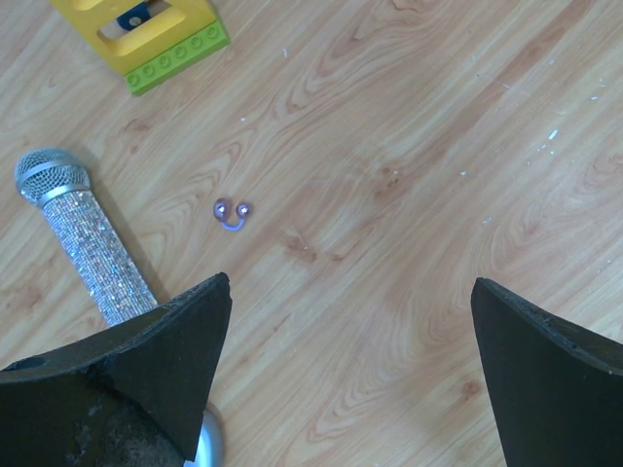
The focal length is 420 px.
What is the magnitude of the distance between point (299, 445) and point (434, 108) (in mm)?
285

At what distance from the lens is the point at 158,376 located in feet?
0.320

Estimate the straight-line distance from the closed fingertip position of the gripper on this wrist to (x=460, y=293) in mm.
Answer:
187

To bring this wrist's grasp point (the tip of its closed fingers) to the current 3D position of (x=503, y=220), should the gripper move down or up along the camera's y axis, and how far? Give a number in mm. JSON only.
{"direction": "up", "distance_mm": 29}

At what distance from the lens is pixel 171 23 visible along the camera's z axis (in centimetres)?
34.2

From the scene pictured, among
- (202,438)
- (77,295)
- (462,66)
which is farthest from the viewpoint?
(77,295)

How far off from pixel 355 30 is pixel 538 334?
30.6 cm

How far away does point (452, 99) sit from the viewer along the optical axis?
0.312 metres

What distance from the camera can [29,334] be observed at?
40.5 centimetres

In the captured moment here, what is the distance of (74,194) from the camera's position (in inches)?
14.03

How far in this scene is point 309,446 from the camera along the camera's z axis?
1.094 feet

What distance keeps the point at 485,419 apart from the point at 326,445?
0.124 meters

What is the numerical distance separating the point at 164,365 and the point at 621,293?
0.309 meters

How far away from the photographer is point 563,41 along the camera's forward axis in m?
0.292

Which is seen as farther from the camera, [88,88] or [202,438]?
[88,88]

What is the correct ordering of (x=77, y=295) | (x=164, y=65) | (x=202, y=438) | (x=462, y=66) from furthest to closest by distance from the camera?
1. (x=77, y=295)
2. (x=164, y=65)
3. (x=202, y=438)
4. (x=462, y=66)

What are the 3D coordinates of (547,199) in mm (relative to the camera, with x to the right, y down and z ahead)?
(173, -25, 291)

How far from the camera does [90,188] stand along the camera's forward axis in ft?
1.227

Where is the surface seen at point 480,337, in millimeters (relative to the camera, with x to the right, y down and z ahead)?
(56, 35, 135)

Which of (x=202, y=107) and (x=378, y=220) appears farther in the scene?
(x=202, y=107)

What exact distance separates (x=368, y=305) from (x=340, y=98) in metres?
0.165

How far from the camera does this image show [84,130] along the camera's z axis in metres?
0.397

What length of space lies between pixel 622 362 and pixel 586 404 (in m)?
0.011

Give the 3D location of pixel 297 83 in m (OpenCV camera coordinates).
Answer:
(-0.011, -0.122, 0.345)

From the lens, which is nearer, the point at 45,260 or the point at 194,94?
the point at 194,94

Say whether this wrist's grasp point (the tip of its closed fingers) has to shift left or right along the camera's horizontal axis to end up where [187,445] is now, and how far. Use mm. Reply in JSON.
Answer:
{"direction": "left", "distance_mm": 47}

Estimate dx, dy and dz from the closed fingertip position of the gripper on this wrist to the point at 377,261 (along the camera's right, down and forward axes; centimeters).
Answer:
(3.7, 0.3, 17.5)
